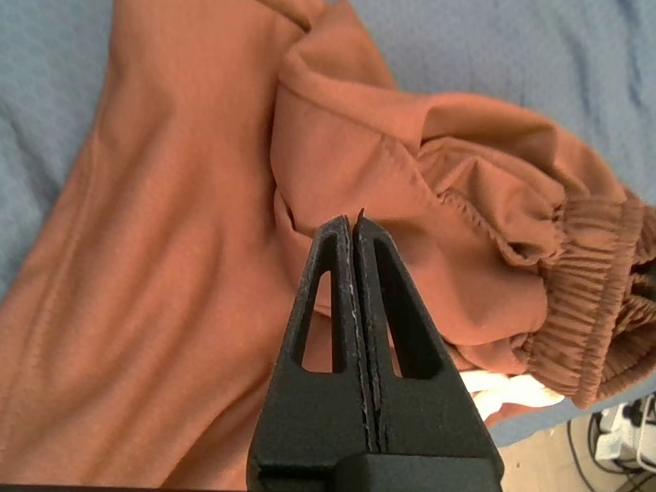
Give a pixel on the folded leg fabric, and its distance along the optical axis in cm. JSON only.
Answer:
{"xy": [175, 236], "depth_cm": 21.6}

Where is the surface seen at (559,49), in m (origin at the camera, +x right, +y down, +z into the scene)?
(0.189, -0.161, 0.382)

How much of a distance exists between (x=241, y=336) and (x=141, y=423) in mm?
59

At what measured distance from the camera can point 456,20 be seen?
0.332 m

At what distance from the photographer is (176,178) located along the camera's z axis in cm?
21.5

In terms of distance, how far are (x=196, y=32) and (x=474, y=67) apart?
8.29 inches

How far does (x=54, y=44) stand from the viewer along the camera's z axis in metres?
0.210

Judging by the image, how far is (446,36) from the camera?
12.89 inches

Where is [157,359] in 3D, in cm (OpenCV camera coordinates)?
(-7.8, 5.2, 20.7)

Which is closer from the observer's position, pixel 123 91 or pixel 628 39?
pixel 123 91

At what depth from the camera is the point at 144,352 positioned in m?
0.205

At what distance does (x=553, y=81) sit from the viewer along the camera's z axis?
377 mm

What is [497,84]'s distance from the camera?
13.69 inches

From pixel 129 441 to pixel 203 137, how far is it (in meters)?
0.144

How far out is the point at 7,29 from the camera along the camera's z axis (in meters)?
0.200

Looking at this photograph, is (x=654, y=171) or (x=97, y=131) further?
(x=654, y=171)

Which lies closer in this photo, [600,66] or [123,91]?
[123,91]

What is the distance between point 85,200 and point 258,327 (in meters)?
0.099
